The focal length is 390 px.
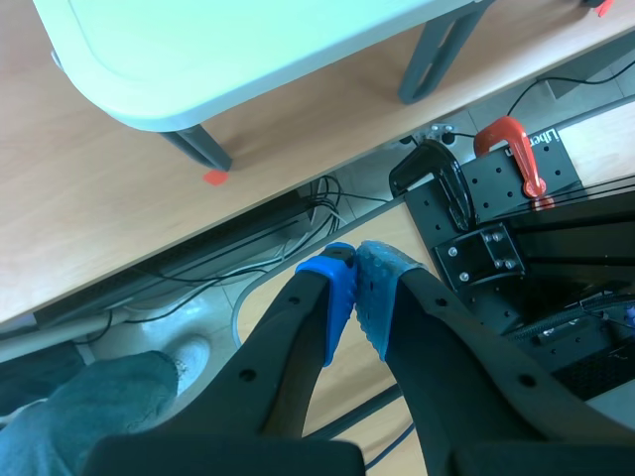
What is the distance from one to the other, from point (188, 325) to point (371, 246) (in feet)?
3.674

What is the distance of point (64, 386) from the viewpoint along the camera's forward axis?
73.1 cm

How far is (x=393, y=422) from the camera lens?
44.4 cm

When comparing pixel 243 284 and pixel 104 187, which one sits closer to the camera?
pixel 104 187

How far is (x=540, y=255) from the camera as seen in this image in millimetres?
358

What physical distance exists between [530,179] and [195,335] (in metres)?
0.989

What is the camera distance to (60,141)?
0.456 m

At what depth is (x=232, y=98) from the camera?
24.5 centimetres

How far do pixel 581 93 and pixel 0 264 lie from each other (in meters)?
1.453

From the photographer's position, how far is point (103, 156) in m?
0.456

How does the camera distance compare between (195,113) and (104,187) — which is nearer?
(195,113)

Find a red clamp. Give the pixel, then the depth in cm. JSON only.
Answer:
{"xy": [518, 149], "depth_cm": 42.1}

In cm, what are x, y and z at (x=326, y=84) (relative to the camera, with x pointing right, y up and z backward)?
(0.7, 19.2, -46.1)

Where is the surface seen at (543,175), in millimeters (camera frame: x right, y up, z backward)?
(250, 80, -435)

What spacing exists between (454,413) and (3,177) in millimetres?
561

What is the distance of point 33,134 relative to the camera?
45.6cm

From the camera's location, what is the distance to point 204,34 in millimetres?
232

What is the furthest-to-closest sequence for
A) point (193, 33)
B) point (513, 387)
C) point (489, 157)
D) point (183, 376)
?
point (183, 376) > point (489, 157) > point (193, 33) > point (513, 387)
